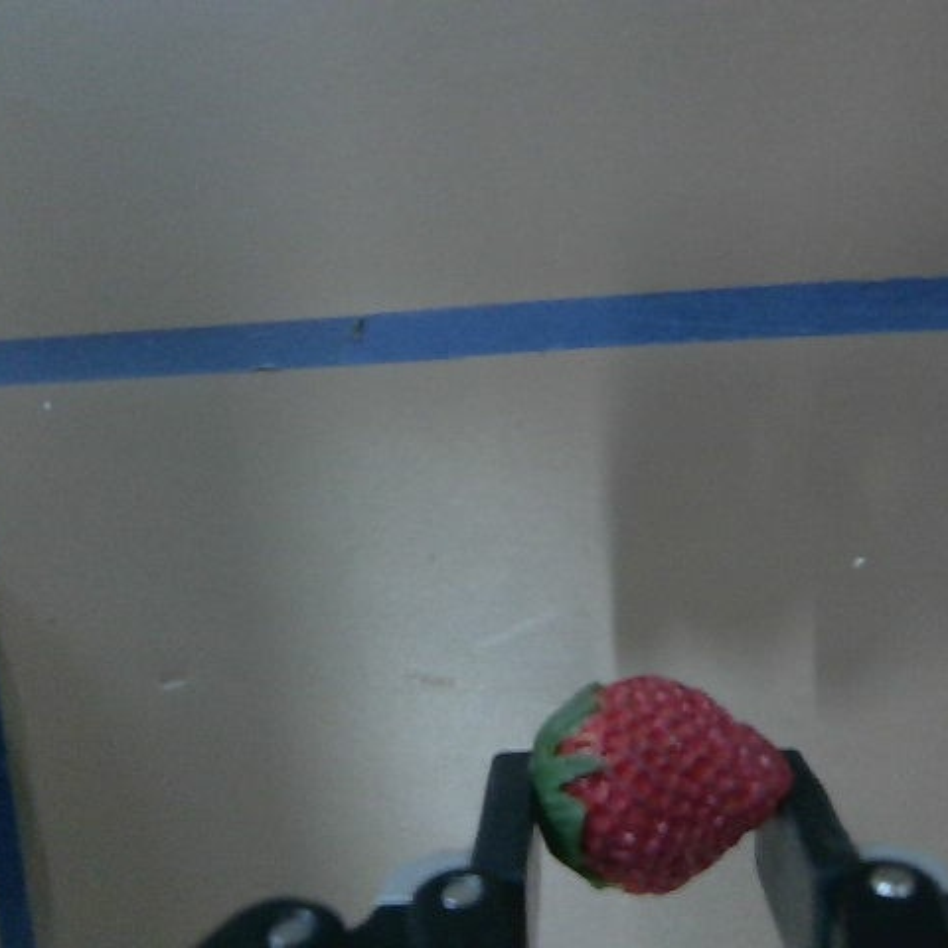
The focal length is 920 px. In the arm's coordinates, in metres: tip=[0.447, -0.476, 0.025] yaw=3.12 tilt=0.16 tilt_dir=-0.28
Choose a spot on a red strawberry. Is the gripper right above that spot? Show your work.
Red strawberry: at (650, 781)
Where the gripper would land: (646, 807)
Offset right in the image: about 0.003 m
Offset up in the image: about 0.016 m
Image right, in the arm's axes = (cos(yaw), sin(yaw)) = (cos(3.12), sin(3.12)) = (-1.000, 0.022)
Image up, in the arm's axes = (-sin(yaw), cos(yaw)) = (-0.022, -1.000)
Move = offset right * image right + offset up * image up = 0.003 * (-1.000, 0.022) + 0.016 * (-0.022, -1.000) = (-0.003, -0.016) m
New position = tip + move = (0.447, -0.476) + (-0.003, -0.016) = (0.444, -0.492) m
Length of the move = sqrt((-0.003)^2 + (-0.016)^2) = 0.016 m
Lined up (within 0.02 m)? 0.016 < 0.02, so yes
